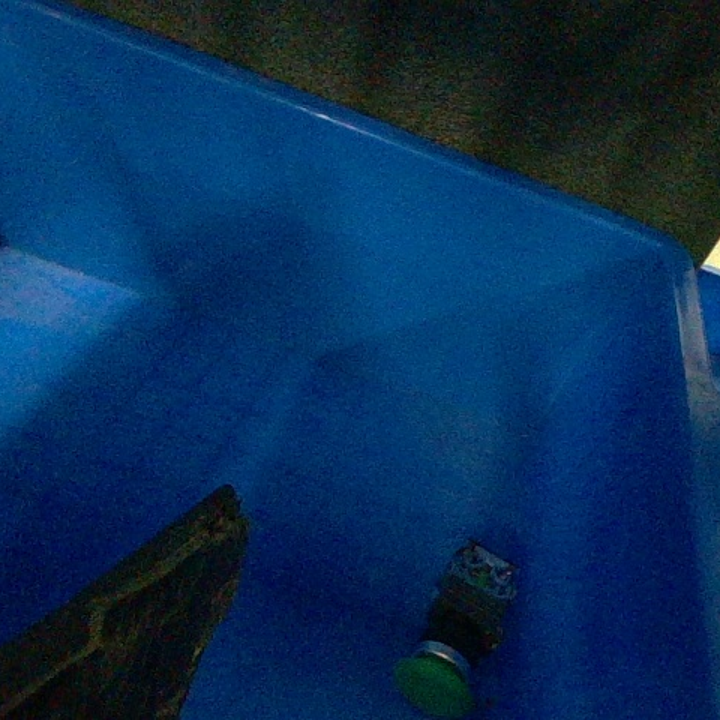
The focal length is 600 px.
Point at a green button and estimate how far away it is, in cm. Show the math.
Pixel: (458, 638)
Endpoints: (427, 615), (496, 649)
Apparent size = √((496 - 427)² + (649 - 615)²) = 77 px
Actual size ≈ 3.6 cm
Depth = focal length · actual size / apparent size = 600 · 3.6 / 77 = 28.1 cm
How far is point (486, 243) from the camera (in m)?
0.31
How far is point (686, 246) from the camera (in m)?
0.31
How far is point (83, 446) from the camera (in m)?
0.32
